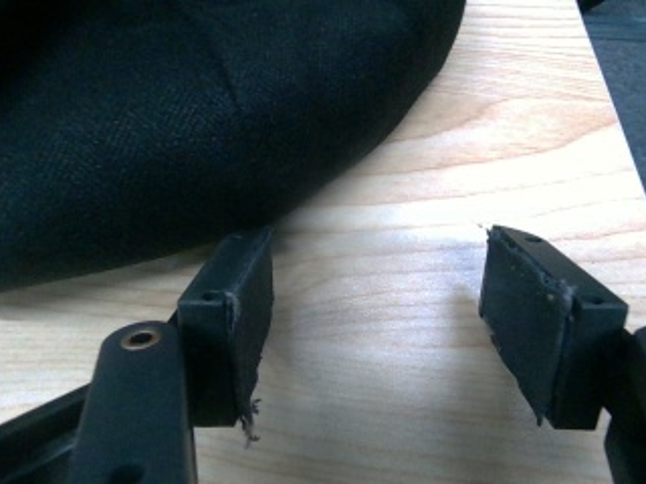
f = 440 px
The point at 130,243 closer than the point at 378,200?
Yes.
Checking: how far is the point at 402,418 from my camera right now? Use cm.
9.8
I want to know how far the point at 467,172 is from the point at 402,418. Use cm.
7.4
how much further is the point at 467,172 than the point at 535,287 from the cam
Use cm.
5.9
